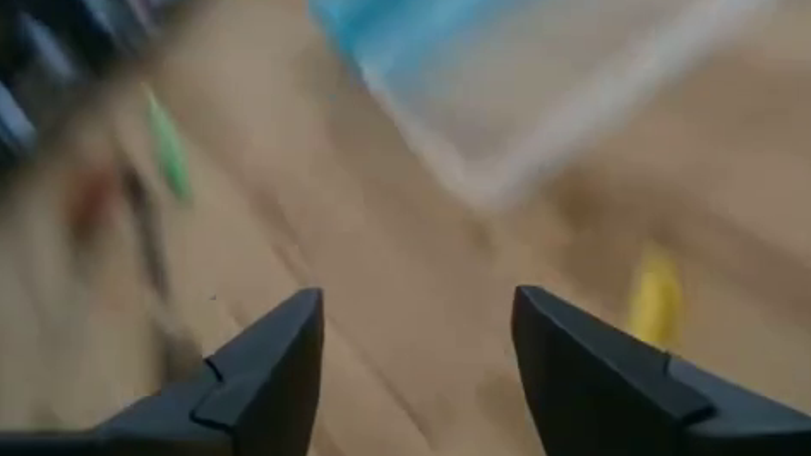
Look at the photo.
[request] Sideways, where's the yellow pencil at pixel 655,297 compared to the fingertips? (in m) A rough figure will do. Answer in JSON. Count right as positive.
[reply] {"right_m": 0.09}
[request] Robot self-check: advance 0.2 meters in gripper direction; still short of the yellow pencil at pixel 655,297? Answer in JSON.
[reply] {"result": false}
